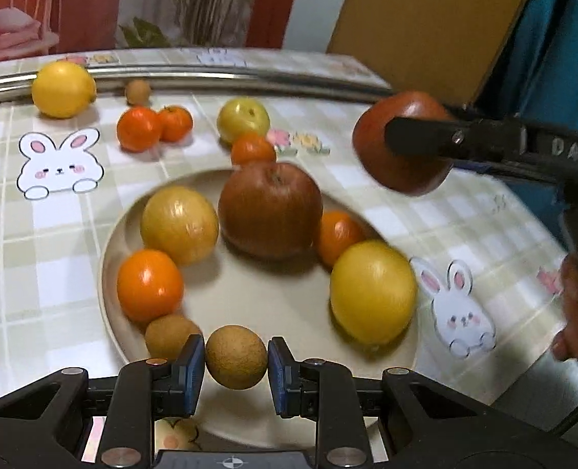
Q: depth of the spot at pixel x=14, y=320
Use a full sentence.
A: The spot at pixel x=14, y=320 has a depth from the camera of 0.165 metres.
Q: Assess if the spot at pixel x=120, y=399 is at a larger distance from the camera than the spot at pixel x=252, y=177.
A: No
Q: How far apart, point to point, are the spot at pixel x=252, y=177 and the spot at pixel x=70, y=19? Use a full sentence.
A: Between the spot at pixel x=252, y=177 and the spot at pixel x=70, y=19, the distance is 0.582 metres.
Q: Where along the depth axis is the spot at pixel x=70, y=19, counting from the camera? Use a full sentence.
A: The range from the camera to the spot at pixel x=70, y=19 is 0.519 metres.
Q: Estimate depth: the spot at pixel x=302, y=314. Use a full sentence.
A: Along the camera's viewing axis, the spot at pixel x=302, y=314 is 0.231 metres out.
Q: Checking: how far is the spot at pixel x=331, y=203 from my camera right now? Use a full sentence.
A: The camera sees the spot at pixel x=331, y=203 at a depth of 0.284 metres.
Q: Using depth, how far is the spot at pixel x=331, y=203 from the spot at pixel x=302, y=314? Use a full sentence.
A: The distance of the spot at pixel x=331, y=203 from the spot at pixel x=302, y=314 is about 0.092 metres.
